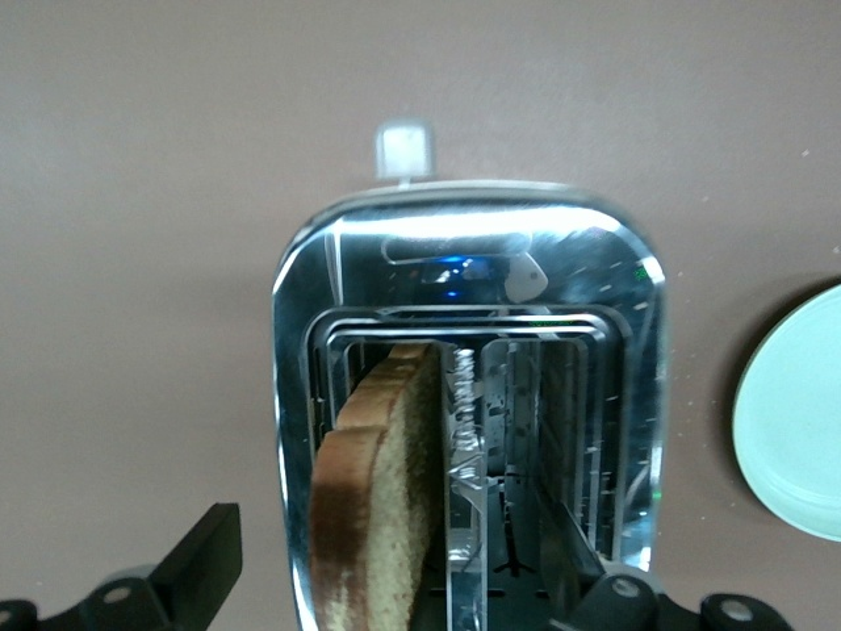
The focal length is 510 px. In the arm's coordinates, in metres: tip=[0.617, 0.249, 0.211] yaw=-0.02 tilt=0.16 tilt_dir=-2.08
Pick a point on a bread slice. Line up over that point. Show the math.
Bread slice: at (377, 496)
Going straight down, the gripper lands at: (403, 469)
Gap right in the picture: about -0.005 m
Gap up in the picture: about 0.003 m
Picture right, in the arm's axes = (cos(yaw), sin(yaw)) = (cos(-0.02), sin(-0.02)) = (1.000, -0.020)
Picture up, in the arm's axes = (-sin(yaw), cos(yaw)) = (0.020, 1.000)
Move = gap right * picture right + gap up * picture up = -0.005 * (1.000, -0.020) + 0.003 * (0.020, 1.000) = (-0.005, 0.003) m
Goal = tip + move = (0.617, 0.249) + (-0.005, 0.003) = (0.612, 0.252) m
Distance to move = sqrt((-0.005)^2 + 0.003^2) = 0.006 m
Lined up before moving (within 0.02 m)? 0.006 < 0.02, so yes
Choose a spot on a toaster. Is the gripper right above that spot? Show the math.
Toaster: at (532, 283)
Going straight down, the gripper lands at: (403, 469)
Gap right in the picture: about 0.048 m
Gap up in the picture: about 0.069 m
Picture right, in the arm's axes = (cos(yaw), sin(yaw)) = (cos(-0.02), sin(-0.02)) = (1.000, -0.020)
Picture up, in the arm's axes = (-sin(yaw), cos(yaw)) = (0.020, 1.000)
Move = gap right * picture right + gap up * picture up = 0.048 * (1.000, -0.020) + 0.069 * (0.020, 1.000) = (0.049, 0.068) m
Goal = tip + move = (0.617, 0.249) + (0.049, 0.068) = (0.666, 0.317) m
Distance to move = sqrt(0.049^2 + 0.068^2) = 0.084 m
Lined up (within 0.02 m)? 0.084 >= 0.02, so no
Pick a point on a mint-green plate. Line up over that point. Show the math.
Mint-green plate: at (786, 413)
Going straight down, the gripper lands at: (403, 469)
Gap right in the picture: about 0.257 m
Gap up in the picture: about -0.056 m (as if seen from straight overhead; perspective puts the point's pixel above the landing spot)
Picture right, in the arm's axes = (cos(yaw), sin(yaw)) = (cos(-0.02), sin(-0.02)) = (1.000, -0.020)
Picture up, in the arm's axes = (-sin(yaw), cos(yaw)) = (0.020, 1.000)
Move = gap right * picture right + gap up * picture up = 0.257 * (1.000, -0.020) + (-0.056) * (0.020, 1.000) = (0.256, -0.061) m
Goal = tip + move = (0.617, 0.249) + (0.256, -0.061) = (0.873, 0.188) m
Distance to move = sqrt(0.256^2 + (-0.061)^2) = 0.263 m
Lined up before moving (within 0.02 m)? 0.263 >= 0.02, so no
